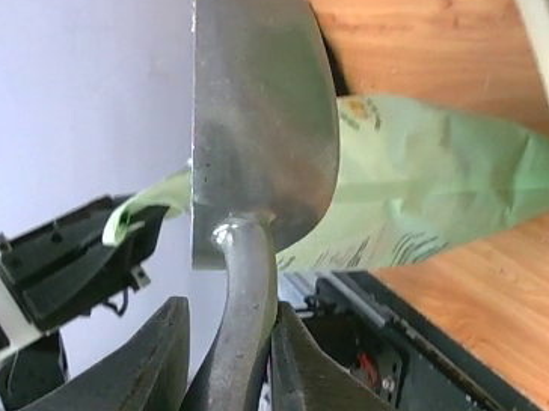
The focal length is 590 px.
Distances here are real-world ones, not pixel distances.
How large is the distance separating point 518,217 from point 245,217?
0.303 meters

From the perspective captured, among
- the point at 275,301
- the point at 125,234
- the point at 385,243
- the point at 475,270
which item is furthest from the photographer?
the point at 475,270

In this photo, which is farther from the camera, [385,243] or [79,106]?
[79,106]

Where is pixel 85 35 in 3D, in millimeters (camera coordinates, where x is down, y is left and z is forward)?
(-219, 245, 759)

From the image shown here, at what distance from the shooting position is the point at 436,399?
20.99 inches

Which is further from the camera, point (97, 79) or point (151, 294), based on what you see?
point (151, 294)

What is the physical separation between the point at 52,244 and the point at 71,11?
0.460 metres

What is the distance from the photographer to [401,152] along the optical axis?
0.344 m

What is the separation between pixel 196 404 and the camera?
0.355 ft

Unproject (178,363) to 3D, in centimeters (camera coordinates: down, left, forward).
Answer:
(3.3, 2.0, 12.0)

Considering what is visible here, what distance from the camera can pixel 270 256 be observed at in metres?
0.141

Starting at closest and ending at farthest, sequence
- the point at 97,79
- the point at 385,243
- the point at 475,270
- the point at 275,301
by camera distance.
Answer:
1. the point at 275,301
2. the point at 385,243
3. the point at 475,270
4. the point at 97,79

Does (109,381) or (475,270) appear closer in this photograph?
(109,381)

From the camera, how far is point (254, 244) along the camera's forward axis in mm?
141

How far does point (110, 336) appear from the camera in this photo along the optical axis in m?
0.893

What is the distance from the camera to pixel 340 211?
0.324m

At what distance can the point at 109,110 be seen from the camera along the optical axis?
0.797 metres

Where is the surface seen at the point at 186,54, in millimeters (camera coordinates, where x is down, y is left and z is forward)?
(-205, 121, 810)

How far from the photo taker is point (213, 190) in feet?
0.465

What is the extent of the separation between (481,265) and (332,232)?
0.197 meters

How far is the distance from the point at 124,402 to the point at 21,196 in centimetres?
77.9

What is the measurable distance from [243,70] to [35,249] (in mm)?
291

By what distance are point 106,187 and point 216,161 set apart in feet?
2.355
